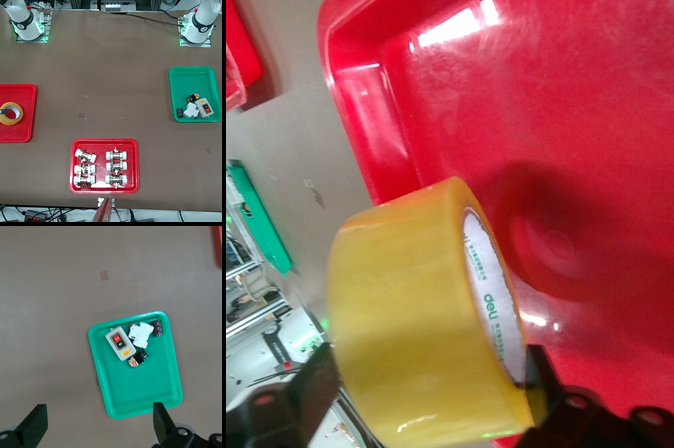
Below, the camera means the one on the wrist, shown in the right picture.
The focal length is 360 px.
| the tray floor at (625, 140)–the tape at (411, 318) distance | 9.7cm. |
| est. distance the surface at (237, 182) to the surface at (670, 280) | 95.1cm. |
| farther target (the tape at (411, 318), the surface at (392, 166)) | The surface at (392, 166). |
